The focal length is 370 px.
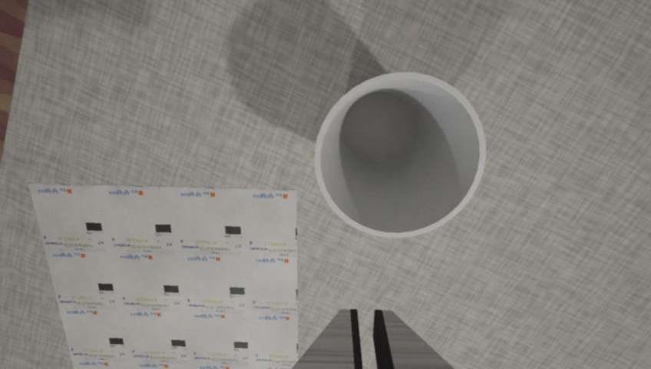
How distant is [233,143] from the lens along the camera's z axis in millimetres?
278

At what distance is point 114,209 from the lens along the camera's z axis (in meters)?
0.297

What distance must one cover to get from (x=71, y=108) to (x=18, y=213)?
0.339 ft

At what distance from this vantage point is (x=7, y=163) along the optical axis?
28.7cm

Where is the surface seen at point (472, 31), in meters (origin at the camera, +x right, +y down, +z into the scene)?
(0.098, -0.102, 0.250)

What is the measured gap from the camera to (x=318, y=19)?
25.0cm

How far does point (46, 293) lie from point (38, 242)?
0.161ft

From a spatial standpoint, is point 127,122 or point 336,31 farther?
point 127,122

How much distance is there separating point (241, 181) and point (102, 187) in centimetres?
11.0

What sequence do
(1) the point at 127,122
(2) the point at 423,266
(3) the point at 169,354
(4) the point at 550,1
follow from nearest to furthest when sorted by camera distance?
(4) the point at 550,1 → (1) the point at 127,122 → (2) the point at 423,266 → (3) the point at 169,354

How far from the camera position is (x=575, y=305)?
0.314m

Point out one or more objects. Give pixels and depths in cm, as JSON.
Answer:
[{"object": "cup", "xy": [400, 154], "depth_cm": 27.3}]

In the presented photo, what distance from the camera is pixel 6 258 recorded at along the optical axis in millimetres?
314

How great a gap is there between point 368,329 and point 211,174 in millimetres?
188

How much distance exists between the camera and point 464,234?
296 mm

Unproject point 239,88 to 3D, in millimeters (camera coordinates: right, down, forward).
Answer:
(-61, -68, 265)

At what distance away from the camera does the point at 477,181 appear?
7.29 inches

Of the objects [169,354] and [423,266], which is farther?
[169,354]
